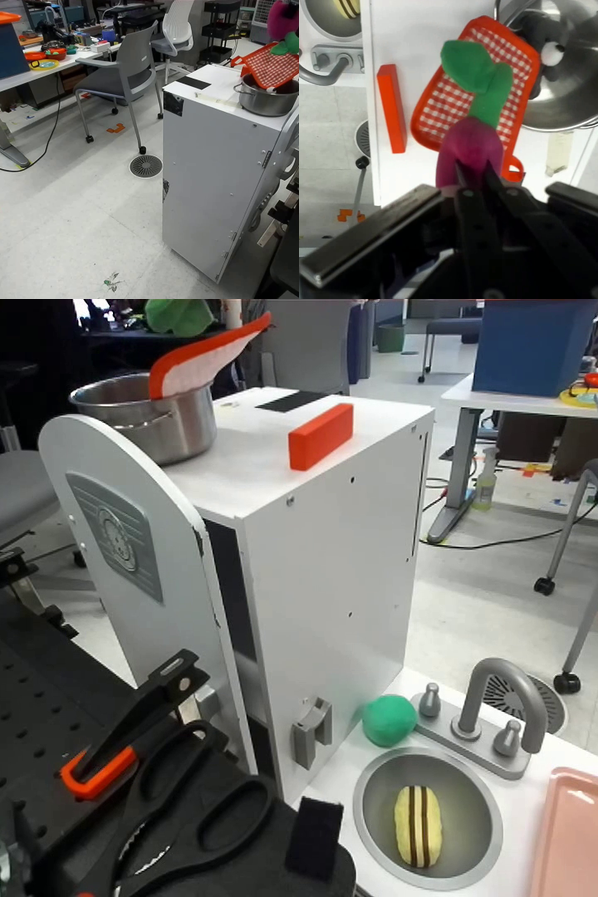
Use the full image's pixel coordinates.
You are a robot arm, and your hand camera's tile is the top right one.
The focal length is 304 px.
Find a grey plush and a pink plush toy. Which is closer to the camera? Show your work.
Grey plush: at (541, 33), depth ≈ 25.4 cm
Pink plush toy: at (470, 141), depth ≈ 16.5 cm
Depths: 16.5 < 25.4
Closer: pink plush toy
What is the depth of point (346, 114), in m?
1.312
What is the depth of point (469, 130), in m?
0.173
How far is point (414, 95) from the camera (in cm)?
32.3
